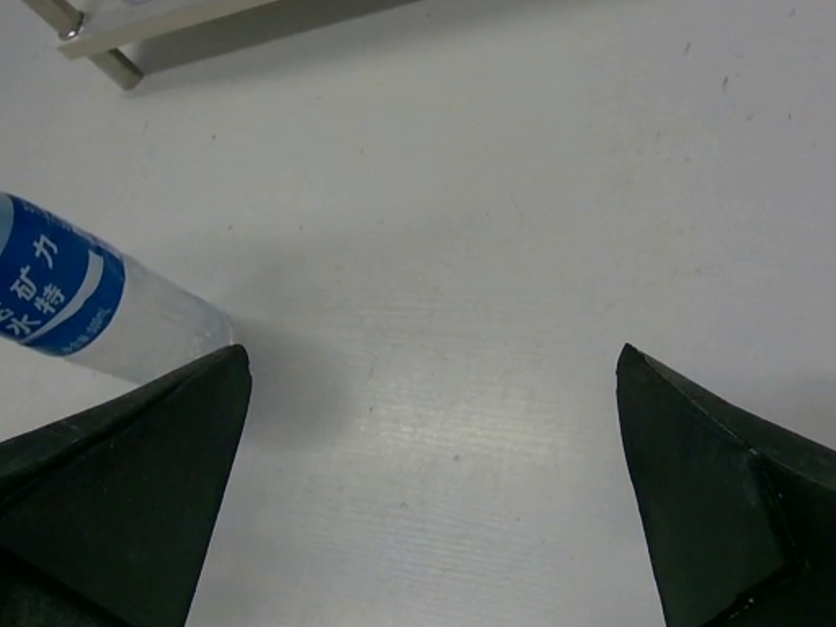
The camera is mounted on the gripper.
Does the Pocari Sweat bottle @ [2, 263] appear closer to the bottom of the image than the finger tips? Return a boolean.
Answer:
false
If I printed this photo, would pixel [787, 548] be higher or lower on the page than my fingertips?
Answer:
lower
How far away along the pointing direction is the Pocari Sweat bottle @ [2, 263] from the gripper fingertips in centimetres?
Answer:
10.5
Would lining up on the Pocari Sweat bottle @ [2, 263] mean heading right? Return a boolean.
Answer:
false
